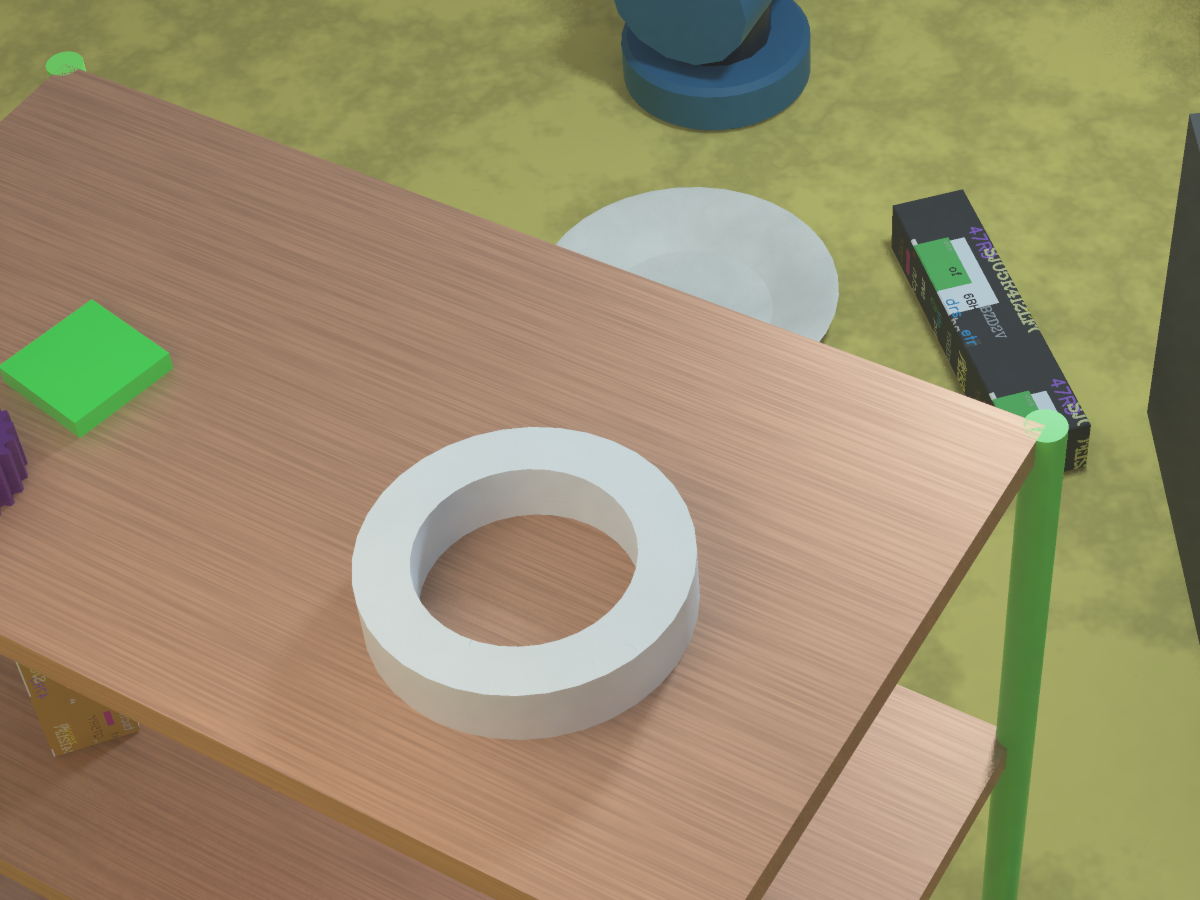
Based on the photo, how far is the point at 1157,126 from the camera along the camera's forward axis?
155.3 cm

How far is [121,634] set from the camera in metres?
0.837

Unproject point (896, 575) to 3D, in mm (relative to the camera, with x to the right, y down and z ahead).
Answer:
(100, 42, 831)

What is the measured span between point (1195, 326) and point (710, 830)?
22.68 inches

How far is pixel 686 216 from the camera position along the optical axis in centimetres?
150.8

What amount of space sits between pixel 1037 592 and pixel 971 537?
0.329ft

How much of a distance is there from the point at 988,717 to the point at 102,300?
0.538 meters

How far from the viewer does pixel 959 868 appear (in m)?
1.204

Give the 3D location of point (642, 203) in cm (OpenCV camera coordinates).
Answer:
(2.6, -15.1, 151.0)

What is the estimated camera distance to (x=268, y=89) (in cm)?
163.8

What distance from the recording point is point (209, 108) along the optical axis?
5.345ft

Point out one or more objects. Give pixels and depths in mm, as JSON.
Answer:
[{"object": "tile", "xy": [86, 368], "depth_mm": 912}]

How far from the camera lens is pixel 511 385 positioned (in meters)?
0.902

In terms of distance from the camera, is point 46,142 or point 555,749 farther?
point 46,142

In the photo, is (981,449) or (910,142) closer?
(981,449)

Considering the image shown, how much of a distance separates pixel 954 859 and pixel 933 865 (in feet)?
0.793

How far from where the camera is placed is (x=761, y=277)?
58.31 inches
